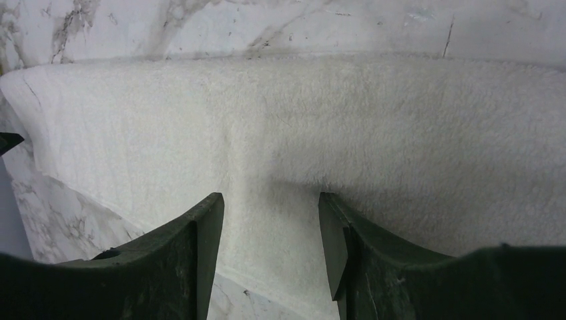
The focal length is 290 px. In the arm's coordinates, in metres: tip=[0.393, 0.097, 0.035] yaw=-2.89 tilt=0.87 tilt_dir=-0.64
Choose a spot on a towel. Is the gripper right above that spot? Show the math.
Towel: at (425, 136)
Where the gripper would land: (289, 189)
Error right in the picture ≈ 0.067 m
Error up in the picture ≈ 0.035 m
Picture right, in the arm's axes = (cos(yaw), sin(yaw)) = (cos(-2.89), sin(-2.89)) = (-0.969, -0.249)
Picture up, in the arm's axes = (-sin(yaw), cos(yaw)) = (0.249, -0.969)
Move = error right · picture right + error up · picture up = 0.067 · (-0.969, -0.249) + 0.035 · (0.249, -0.969) = (-0.056, -0.051) m
Goal = tip + move = (0.393, 0.097) + (-0.056, -0.051) = (0.337, 0.046) m
Length of the move = √((-0.056)² + (-0.051)²) = 0.076 m
Lined up (within 0.02 m)? 0.076 ≥ 0.02, so no
